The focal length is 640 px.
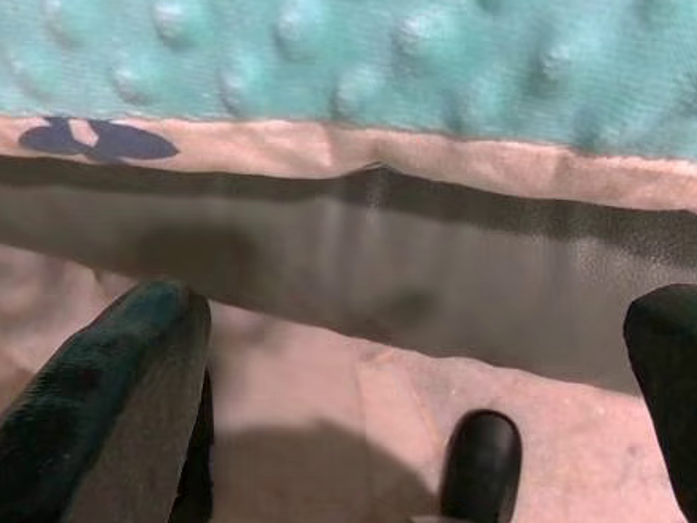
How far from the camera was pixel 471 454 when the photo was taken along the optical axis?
60.2 cm

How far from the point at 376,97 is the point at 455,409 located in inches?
20.84

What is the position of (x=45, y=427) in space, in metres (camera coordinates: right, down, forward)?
(-0.030, 0.016, 0.064)

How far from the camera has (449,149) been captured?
0.139m

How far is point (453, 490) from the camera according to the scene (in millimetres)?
609

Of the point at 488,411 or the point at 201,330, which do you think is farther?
the point at 488,411

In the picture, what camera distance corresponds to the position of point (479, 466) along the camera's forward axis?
598 mm

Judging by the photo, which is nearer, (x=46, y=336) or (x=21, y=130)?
(x=21, y=130)

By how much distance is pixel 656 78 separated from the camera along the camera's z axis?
111 millimetres

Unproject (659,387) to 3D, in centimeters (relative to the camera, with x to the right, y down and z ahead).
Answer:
(4.5, 1.8, 9.1)

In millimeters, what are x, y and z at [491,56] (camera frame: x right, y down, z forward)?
(27, -38, 119)

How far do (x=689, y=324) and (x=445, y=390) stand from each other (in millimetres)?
553

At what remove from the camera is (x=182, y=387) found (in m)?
0.088

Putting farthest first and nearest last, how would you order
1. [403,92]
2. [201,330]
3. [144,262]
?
[144,262], [403,92], [201,330]

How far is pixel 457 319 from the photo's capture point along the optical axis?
0.780 ft

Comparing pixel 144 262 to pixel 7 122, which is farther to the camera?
pixel 144 262

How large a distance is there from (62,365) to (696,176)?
0.382ft

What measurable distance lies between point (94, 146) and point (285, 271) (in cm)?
9.1

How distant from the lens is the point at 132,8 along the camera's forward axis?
5.45 inches

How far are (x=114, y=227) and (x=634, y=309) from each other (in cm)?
21.3

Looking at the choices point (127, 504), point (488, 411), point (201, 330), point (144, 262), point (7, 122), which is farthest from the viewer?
point (488, 411)

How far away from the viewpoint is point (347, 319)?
26.5cm
